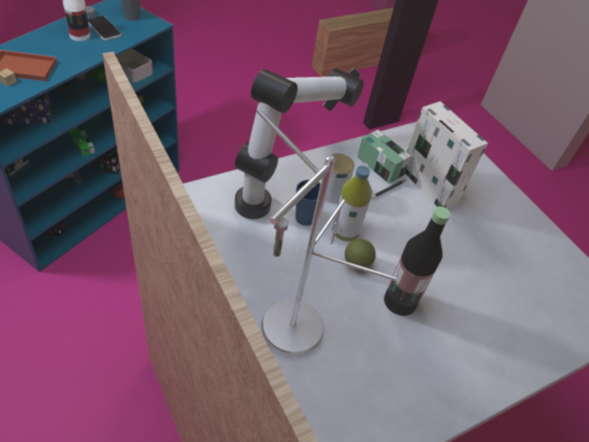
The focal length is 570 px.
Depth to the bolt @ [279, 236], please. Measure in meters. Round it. The bolt @ [279, 236] appears at a camera distance of 0.8 m.
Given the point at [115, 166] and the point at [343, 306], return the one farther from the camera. Of the point at [115, 166] and the point at [343, 306], the more distant from the viewpoint is the point at [115, 166].
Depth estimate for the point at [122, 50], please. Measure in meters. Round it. The estimated depth of the point at [122, 50] from the camera is 1.9 m.
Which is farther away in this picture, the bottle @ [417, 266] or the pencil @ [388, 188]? Measured from the camera, the farther of the bottle @ [417, 266] and the pencil @ [388, 188] is the pencil.
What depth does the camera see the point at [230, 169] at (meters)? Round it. The point at [230, 169] appears at a camera distance of 2.7 m.
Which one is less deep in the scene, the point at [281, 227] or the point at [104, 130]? Measured from the camera, the closer of the point at [281, 227] and the point at [104, 130] is the point at [281, 227].
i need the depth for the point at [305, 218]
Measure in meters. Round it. From the look of it, the point at [305, 218] is 1.4 m from the camera.
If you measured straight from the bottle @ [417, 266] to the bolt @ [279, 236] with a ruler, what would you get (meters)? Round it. The straight-line distance between the bottle @ [417, 266] and the bolt @ [279, 236] is 0.4 m.
